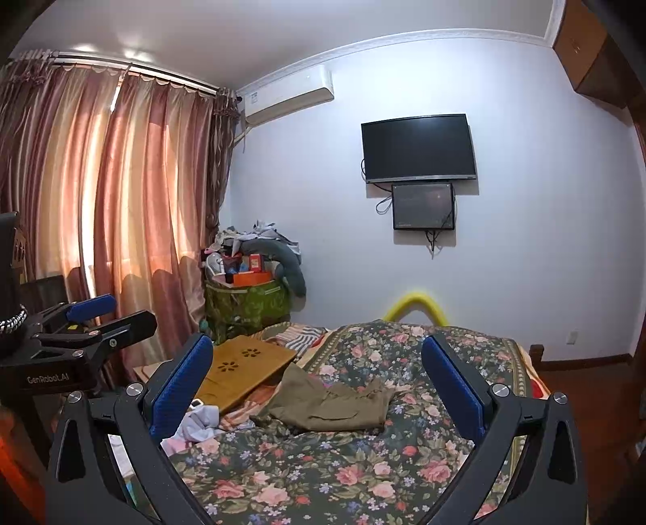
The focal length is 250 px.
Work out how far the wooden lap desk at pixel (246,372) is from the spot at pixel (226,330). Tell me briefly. ~1.24 m
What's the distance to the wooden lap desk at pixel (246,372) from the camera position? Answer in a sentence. I'd say 0.82 m.
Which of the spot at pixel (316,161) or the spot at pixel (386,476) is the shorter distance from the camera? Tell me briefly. Closer: the spot at pixel (386,476)
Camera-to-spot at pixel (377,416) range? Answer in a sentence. That's 0.44 m.
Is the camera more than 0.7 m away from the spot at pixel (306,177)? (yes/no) Yes.
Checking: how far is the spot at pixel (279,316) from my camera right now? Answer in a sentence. It's roughly 1.89 m from the lens.
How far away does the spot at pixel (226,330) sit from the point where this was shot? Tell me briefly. About 1.95 m.
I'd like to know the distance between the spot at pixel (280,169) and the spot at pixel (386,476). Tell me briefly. About 2.08 m apart.
